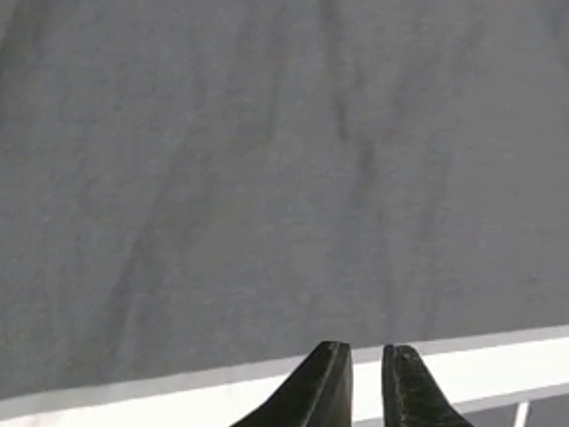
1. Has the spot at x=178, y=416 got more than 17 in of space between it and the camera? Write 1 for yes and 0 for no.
0
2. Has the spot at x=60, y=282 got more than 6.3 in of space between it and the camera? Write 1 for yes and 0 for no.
1
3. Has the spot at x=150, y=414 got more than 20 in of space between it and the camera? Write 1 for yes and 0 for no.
0
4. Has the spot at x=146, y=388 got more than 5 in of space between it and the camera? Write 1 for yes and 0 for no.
1
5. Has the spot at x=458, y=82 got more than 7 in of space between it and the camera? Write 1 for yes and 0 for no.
1
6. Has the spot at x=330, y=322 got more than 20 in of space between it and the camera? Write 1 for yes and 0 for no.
0
